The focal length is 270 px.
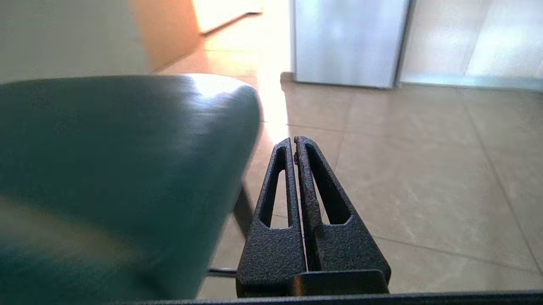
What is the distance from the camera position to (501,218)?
0.867 m

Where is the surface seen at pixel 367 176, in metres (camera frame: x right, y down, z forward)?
(0.372, 0.090, 1.073)

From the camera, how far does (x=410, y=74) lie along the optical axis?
5.506ft

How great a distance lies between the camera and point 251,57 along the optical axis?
2.363m

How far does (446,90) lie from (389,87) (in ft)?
1.046

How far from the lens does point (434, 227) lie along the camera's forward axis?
858 millimetres

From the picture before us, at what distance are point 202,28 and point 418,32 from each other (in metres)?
2.048

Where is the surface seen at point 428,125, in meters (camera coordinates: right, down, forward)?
(0.764, -0.138, 1.333)

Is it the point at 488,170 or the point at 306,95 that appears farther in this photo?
the point at 306,95

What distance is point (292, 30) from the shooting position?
5.434 ft

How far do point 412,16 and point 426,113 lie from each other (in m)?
0.545

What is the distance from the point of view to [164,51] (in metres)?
2.288

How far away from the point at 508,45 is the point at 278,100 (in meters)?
1.259

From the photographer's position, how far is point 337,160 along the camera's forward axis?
1.165 meters

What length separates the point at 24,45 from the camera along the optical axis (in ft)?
1.619

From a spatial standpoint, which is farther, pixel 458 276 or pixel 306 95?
pixel 306 95

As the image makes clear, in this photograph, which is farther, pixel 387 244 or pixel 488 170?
pixel 488 170
